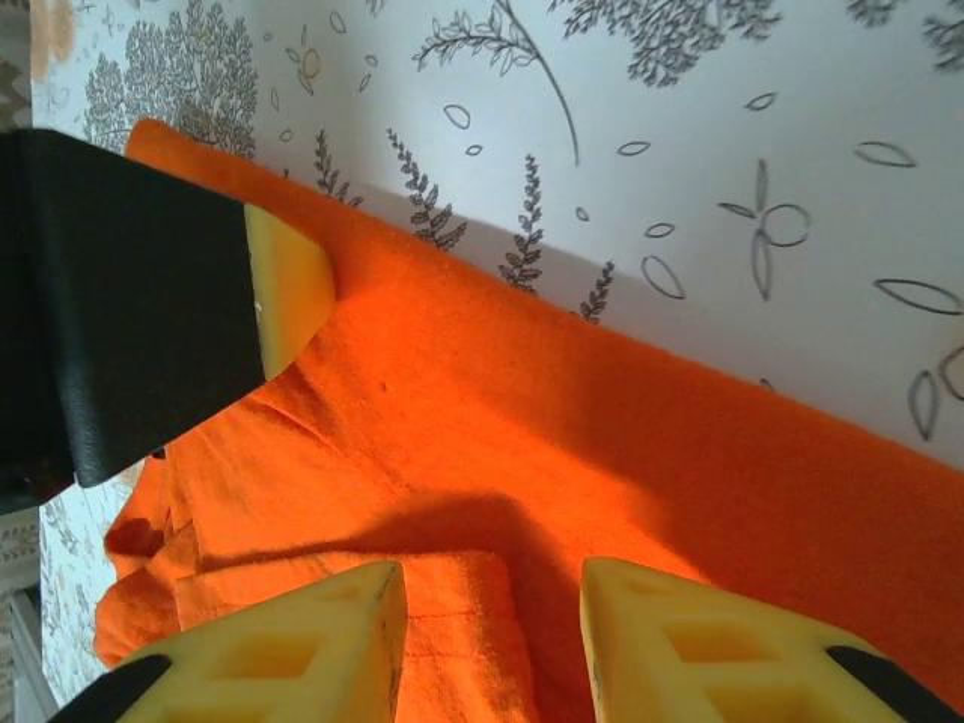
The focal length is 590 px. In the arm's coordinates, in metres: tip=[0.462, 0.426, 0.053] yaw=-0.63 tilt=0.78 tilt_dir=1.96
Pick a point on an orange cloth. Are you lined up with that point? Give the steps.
Orange cloth: pixel (467, 433)
Spot straight below the gripper: (578, 539)
Gap right in the image ~ -0.026 m
Gap up in the image ~ 0.018 m
Image right, in the arm's axes = (cos(yaw), sin(yaw)) = (cos(-0.63), sin(-0.63)) = (0.808, -0.589)
Image up, in the arm's axes = (-sin(yaw), cos(yaw)) = (0.589, 0.808)
Move = gap right * image right + gap up * image up = -0.026 * (0.808, -0.589) + 0.018 * (0.589, 0.808) = (-0.010, 0.030) m
Goal = tip + move = (0.462, 0.426) + (-0.010, 0.030) = (0.452, 0.456) m
Length of the move = sqrt((-0.010)**2 + 0.030**2) = 0.032 m
Lined up (within 0.02 m)? 0.032 >= 0.02, so no
